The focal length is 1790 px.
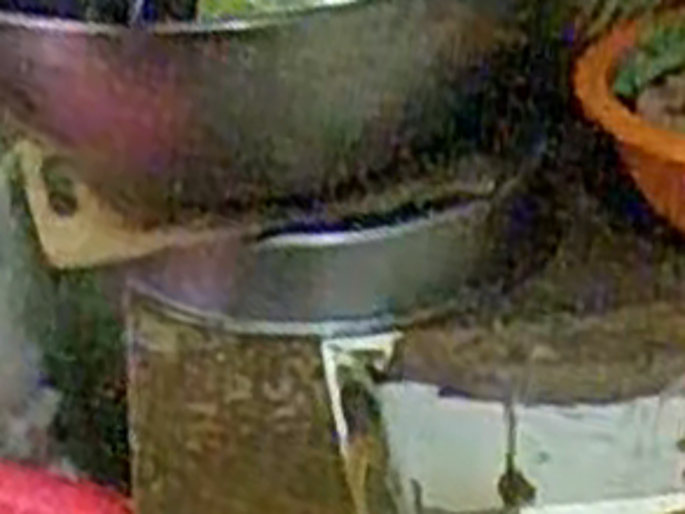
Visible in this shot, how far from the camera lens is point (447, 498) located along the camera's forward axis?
3.575 ft

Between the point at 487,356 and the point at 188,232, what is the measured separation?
0.20 meters

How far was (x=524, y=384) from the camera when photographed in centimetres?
111.7

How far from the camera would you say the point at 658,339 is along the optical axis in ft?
3.71

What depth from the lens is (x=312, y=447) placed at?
3.216 feet

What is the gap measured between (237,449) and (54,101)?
0.786 feet

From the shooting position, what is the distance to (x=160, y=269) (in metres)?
1.09

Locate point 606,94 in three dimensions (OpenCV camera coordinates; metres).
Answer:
(0.160, -0.099, 1.091)

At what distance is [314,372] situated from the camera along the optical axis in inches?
41.36

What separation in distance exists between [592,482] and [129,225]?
32.2cm

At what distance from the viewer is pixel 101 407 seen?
135.2cm

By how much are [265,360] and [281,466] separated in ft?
0.34

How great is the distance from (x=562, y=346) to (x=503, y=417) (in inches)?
2.90

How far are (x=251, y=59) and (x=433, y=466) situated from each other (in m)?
0.28

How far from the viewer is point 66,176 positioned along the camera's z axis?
3.575 ft

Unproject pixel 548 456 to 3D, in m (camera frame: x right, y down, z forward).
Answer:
(0.125, 0.121, 1.089)

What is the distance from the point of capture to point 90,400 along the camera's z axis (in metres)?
1.36

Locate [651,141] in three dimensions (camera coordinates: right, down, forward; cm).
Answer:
(18.4, -6.9, 107.2)
